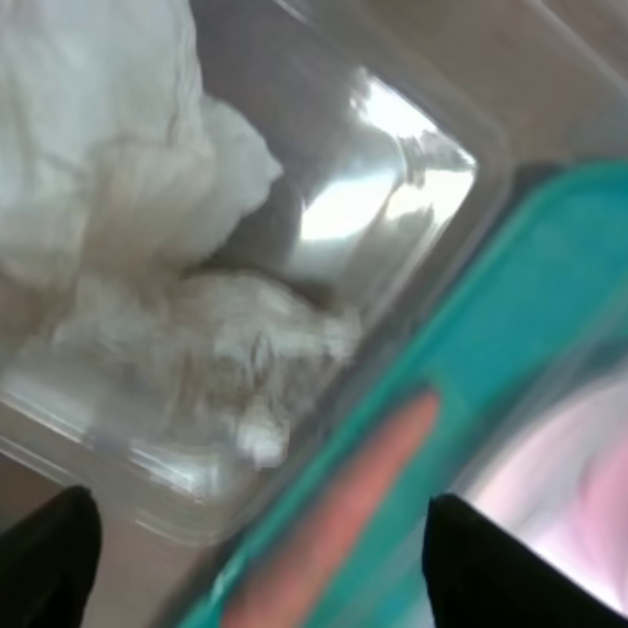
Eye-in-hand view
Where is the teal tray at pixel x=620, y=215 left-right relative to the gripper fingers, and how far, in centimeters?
right: 12.9 cm
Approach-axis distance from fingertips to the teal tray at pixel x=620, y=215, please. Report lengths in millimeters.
126 mm
